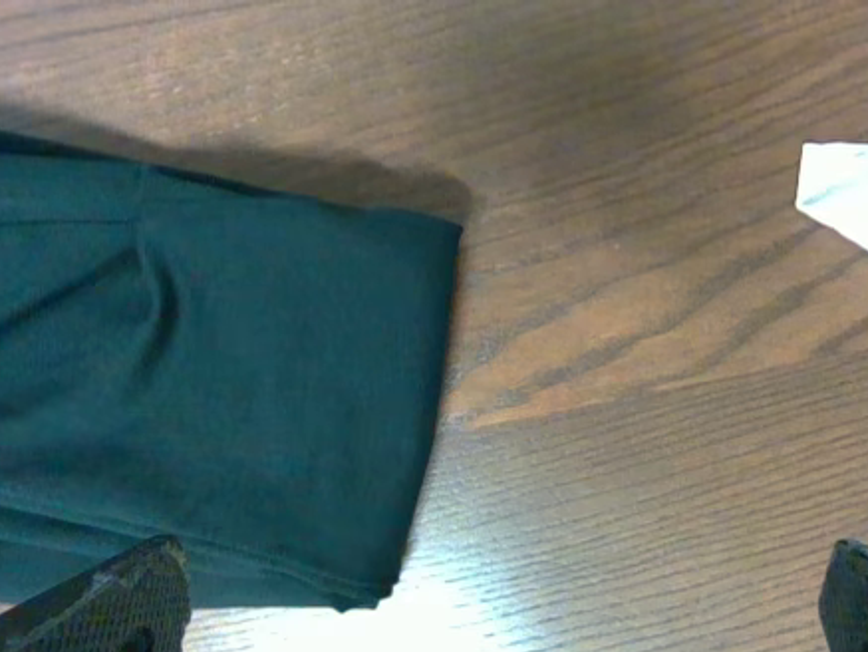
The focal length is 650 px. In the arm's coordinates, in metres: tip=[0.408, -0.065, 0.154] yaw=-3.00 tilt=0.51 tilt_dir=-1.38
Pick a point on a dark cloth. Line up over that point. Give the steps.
Dark cloth: pixel (161, 330)
Where the gripper would land: (515, 475)
Error right in the image ≈ -0.135 m
Error up in the image ≈ 0.056 m
Image right, in the arm's axes = (cos(yaw), sin(yaw)) = (cos(-3.00), sin(-3.00)) = (-0.990, -0.141)
Image up, in the arm's axes = (-sin(yaw), cos(yaw)) = (0.141, -0.990)
Move = error right × image right + error up × image up = -0.135 × (-0.990, -0.141) + 0.056 × (0.141, -0.990) = (0.142, -0.036) m
Goal = tip + move = (0.408, -0.065) + (0.142, -0.036) = (0.550, -0.101) m
Distance to move = √(0.142² + (-0.036)²) = 0.146 m
Lined up already (within 0.02 m)? 0.146 ≥ 0.02, so no
